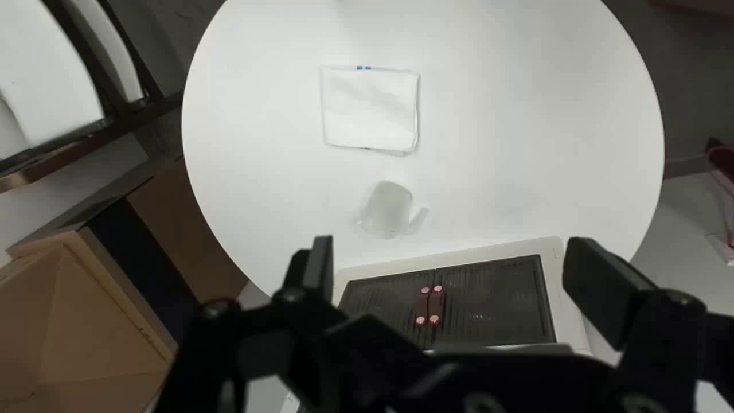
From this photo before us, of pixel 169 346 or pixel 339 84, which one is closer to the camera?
pixel 339 84

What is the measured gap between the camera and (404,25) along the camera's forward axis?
666mm

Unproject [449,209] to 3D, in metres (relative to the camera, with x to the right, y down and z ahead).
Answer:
(0.159, 0.005, 0.811)

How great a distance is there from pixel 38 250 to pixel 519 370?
1445 millimetres

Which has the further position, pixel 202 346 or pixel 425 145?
pixel 425 145

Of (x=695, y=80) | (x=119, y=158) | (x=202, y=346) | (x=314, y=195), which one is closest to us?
(x=202, y=346)

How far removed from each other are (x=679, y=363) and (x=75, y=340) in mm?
1359

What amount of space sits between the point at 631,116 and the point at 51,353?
1.373m

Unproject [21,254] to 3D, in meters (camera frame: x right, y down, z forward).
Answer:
(-0.996, 0.140, 1.216)

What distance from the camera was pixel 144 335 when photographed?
126.4cm

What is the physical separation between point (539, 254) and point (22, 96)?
1.423 meters

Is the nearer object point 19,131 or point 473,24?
point 473,24

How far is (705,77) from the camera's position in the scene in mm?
1256

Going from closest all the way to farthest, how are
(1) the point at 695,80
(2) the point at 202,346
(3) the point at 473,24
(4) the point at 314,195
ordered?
(2) the point at 202,346 → (3) the point at 473,24 → (4) the point at 314,195 → (1) the point at 695,80

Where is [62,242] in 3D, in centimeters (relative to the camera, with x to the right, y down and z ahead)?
(-82.2, 9.9, 113.7)

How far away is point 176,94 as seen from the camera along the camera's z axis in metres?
1.400

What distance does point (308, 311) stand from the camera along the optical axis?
0.359 ft

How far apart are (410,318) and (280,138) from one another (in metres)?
0.421

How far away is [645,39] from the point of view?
121.2 cm

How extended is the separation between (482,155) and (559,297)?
266mm

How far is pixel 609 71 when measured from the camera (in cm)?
63.7

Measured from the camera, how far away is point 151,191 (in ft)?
4.363

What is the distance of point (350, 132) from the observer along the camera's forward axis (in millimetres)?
779
